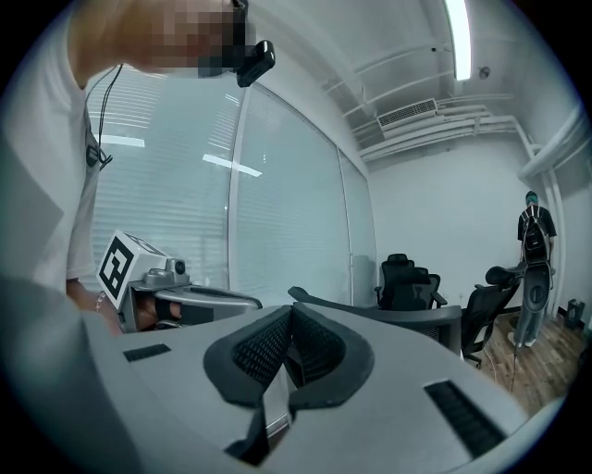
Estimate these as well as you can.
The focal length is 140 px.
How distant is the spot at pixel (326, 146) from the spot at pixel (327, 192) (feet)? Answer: 1.8 feet
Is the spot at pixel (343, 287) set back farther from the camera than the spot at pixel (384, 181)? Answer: no
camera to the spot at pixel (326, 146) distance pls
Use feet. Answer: 4.1 feet
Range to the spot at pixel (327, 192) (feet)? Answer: 3.6 feet
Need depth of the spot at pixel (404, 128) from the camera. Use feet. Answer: 4.8 feet
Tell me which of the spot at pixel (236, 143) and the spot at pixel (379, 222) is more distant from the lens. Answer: the spot at pixel (379, 222)
